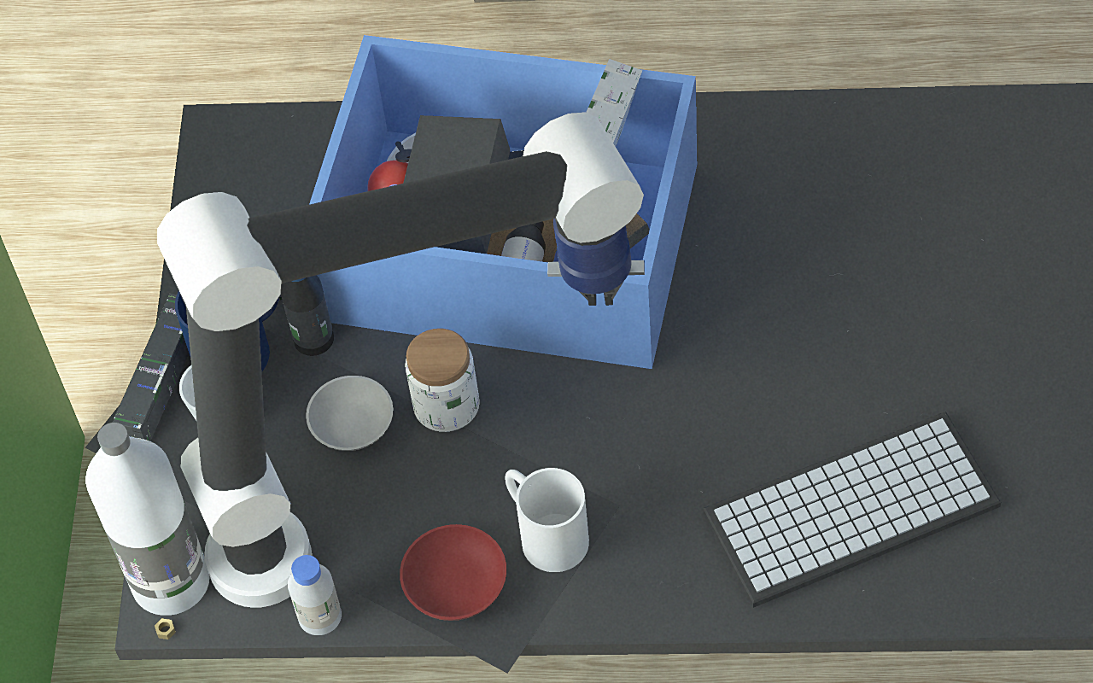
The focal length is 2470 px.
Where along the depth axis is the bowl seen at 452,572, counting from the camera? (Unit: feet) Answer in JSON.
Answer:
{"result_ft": 8.9}
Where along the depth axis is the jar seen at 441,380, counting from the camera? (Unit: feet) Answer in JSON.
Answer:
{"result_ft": 9.0}
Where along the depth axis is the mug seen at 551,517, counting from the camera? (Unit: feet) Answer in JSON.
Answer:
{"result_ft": 9.0}
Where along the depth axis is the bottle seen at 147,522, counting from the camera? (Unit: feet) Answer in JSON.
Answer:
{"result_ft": 8.4}
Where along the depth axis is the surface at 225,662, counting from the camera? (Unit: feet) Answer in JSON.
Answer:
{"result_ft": 11.8}
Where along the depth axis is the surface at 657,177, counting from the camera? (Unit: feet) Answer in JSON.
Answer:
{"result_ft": 9.9}
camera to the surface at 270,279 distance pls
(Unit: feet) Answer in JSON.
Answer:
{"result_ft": 7.5}
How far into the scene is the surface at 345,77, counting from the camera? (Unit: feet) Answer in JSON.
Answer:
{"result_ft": 13.8}
